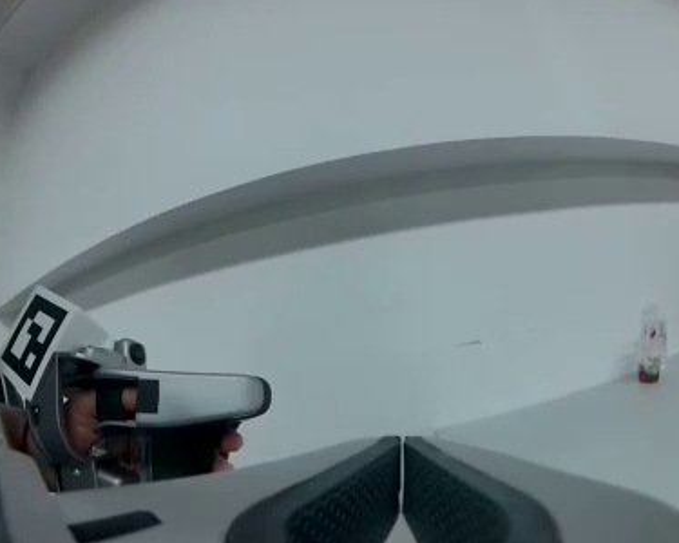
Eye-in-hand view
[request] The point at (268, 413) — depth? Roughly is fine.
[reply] 774 mm
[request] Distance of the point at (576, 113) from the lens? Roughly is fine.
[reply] 516 mm
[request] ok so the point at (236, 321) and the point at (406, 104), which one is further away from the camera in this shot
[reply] the point at (236, 321)
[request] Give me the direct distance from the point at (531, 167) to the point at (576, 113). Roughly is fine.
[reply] 207 mm
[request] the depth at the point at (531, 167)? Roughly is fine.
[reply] 677 mm
